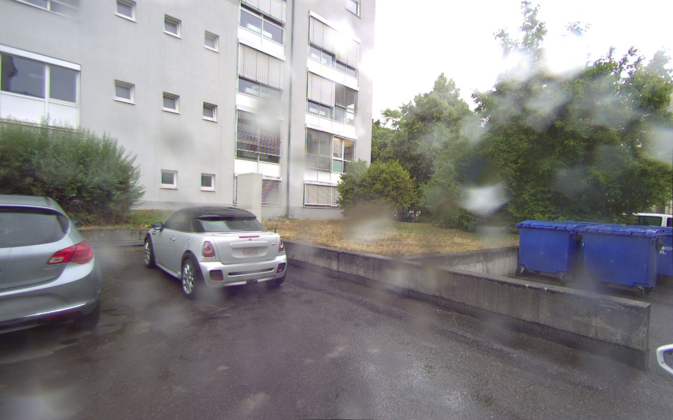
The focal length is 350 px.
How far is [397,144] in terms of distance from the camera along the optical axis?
3057 centimetres

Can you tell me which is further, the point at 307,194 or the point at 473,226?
the point at 307,194

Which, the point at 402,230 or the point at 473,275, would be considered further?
the point at 402,230

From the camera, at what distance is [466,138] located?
565 inches

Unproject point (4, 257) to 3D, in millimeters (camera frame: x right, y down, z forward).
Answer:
(-3033, 396, 3129)

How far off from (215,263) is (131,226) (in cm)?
474

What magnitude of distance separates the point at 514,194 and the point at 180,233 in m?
11.3

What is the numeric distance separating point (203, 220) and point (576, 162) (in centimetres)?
1245

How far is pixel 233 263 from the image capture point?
5.47 metres

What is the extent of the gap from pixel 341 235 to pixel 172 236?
528 cm

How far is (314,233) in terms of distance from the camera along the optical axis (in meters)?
9.45

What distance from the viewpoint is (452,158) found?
13709mm

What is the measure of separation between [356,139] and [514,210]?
12780 mm

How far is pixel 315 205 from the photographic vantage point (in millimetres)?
20543

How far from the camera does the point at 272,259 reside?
5958mm

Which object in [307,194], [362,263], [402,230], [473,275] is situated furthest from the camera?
[307,194]

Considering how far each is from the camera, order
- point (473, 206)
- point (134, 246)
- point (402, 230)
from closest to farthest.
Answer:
point (134, 246) → point (402, 230) → point (473, 206)

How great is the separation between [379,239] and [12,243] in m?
6.77

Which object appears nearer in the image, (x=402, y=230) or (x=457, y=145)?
(x=402, y=230)

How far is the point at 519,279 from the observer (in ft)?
25.5

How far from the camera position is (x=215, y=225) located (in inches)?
210

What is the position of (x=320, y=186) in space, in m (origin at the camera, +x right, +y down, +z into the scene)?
(-1.11, -1.52, 20.63)

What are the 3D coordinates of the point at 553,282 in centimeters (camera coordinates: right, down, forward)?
(481, 150, 772)
